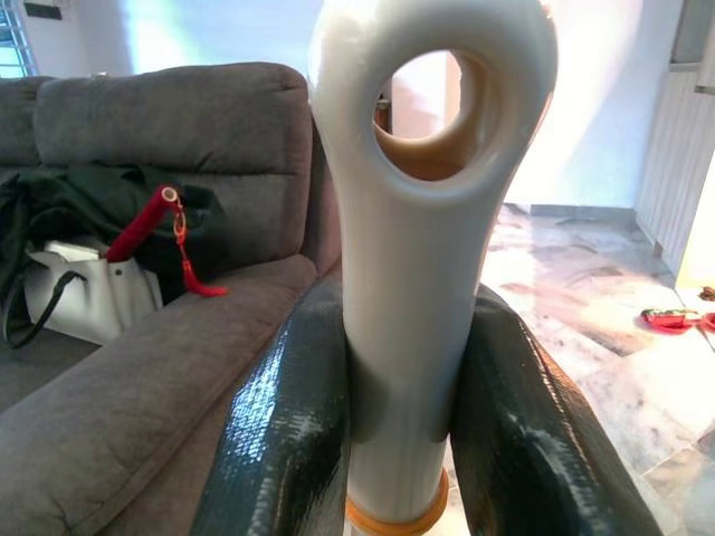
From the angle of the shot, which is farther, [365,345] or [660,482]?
[660,482]

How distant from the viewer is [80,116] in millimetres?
1017

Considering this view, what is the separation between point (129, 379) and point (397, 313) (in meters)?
0.64

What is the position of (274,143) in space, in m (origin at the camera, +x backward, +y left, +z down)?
(-0.910, 0.174, -0.247)

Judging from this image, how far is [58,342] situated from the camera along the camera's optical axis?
33.97 inches

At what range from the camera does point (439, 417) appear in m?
0.08

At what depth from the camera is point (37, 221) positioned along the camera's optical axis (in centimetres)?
85.2

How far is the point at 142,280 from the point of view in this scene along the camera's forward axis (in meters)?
0.85

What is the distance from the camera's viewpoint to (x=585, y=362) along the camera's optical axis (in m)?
1.48

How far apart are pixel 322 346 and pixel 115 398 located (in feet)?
1.98

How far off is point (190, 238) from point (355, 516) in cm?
76.9

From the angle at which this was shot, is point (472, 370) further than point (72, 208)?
No

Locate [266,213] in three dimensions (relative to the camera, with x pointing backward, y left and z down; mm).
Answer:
(-919, 191, -106)

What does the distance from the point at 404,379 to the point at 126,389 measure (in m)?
0.61

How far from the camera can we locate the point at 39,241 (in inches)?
34.09

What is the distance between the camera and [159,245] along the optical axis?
809mm

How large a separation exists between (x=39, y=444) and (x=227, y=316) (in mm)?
316

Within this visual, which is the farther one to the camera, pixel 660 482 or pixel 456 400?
pixel 660 482

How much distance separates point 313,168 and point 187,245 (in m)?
0.34

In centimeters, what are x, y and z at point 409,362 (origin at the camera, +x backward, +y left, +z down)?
(-6.8, -0.7, 1.4)

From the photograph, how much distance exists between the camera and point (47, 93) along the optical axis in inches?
42.37

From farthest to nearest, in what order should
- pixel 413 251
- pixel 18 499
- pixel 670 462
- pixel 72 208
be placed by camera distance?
1. pixel 670 462
2. pixel 72 208
3. pixel 18 499
4. pixel 413 251

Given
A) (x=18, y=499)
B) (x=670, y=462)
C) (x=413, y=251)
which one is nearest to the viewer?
(x=413, y=251)
